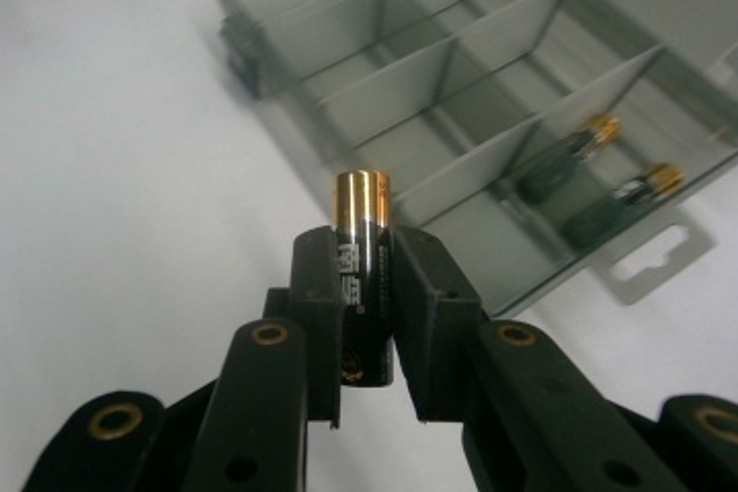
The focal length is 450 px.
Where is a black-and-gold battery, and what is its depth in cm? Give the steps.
Pixel: (361, 212)
Edge pixels: (360, 170), (368, 386)
Size in pixels = sqrt((368 - 360)^2 + (386 - 170)^2) = 216 px
True size ≈ 4.8 cm
Depth = focal length * true size / size in pixels = 450 * 4.8 / 216 = 10.0 cm
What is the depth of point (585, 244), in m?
0.170
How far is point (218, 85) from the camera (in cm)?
22.5
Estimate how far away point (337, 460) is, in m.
0.157
